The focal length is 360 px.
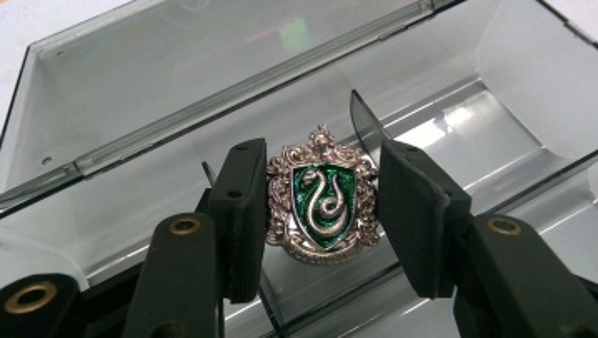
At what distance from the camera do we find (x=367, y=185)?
101 mm

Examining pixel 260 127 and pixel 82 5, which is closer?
pixel 260 127

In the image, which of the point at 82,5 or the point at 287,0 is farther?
the point at 82,5

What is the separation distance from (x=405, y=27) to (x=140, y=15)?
0.492ft

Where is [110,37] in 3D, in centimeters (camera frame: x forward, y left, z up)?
(19.0, 10.0, 7.0)

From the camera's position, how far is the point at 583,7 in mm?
167

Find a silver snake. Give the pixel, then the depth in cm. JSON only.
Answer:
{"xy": [315, 217], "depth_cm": 9.7}

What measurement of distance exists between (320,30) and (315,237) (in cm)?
11.6

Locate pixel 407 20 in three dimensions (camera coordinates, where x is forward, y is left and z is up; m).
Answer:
(0.117, -0.035, 0.048)

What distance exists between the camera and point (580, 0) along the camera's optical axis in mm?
169

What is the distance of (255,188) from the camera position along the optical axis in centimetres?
8.3

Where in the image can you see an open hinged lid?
[244,72]

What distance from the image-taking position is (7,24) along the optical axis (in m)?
0.211

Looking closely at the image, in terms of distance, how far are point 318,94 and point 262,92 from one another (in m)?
0.049

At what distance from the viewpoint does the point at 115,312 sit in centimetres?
6.6

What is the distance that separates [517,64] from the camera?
5.24 inches

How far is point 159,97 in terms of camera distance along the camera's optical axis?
0.550 feet

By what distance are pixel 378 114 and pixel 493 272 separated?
99 mm

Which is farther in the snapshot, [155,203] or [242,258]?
[155,203]
